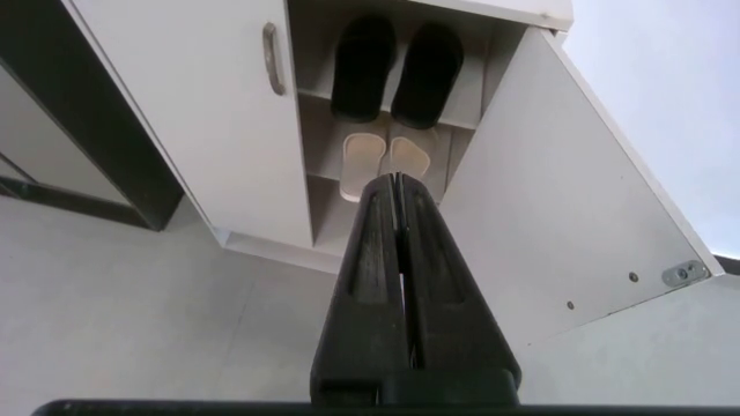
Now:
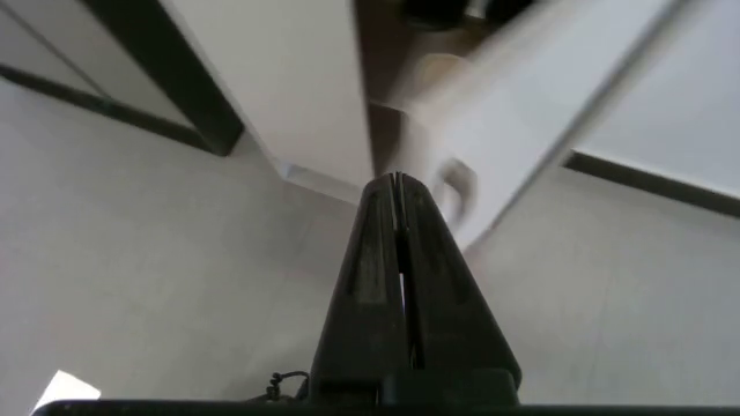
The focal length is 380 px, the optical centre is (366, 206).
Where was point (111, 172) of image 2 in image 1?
[30, 257]
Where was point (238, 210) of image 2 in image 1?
[178, 282]
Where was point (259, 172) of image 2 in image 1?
[198, 243]
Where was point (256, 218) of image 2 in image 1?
[197, 288]
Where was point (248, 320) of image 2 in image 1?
[194, 392]
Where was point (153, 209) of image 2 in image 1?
[82, 291]
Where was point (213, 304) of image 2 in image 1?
[154, 381]
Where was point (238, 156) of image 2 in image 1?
[174, 230]
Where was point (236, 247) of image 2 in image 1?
[177, 319]
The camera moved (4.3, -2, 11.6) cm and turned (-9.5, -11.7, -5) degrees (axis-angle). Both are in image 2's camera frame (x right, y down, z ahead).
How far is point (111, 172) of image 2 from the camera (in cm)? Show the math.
Match in image 1: (30, 257)
Lens distortion: small
Corrected for the turn = (30, 257) rotated by (9.5, 11.7, 5) degrees = (149, 169)
Shift in x = 149 - 111 = 38 px
Pixels from centre = 149 - 366 = -217 px
Depth = (focal length * move right - pixels from centre * move ahead) / shift = (380 * 4.3 - (-217) * 11.6) / 38 = (1634 - (-2517.2)) / 38 = 4151.2 / 38 = 109.2 cm
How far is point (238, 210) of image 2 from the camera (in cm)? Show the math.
Match in image 1: (178, 282)
Lens distortion: small
Corrected for the turn = (178, 282) rotated by (9.5, 11.7, 5) degrees = (266, 203)
Shift in x = 266 - 238 = 28 px
Pixels from centre = 266 - 366 = -100 px
Depth = (focal length * move right - pixels from centre * move ahead) / shift = (380 * 4.3 - (-100) * 11.6) / 28 = (1634 - (-1160)) / 28 = 2794 / 28 = 99.8 cm
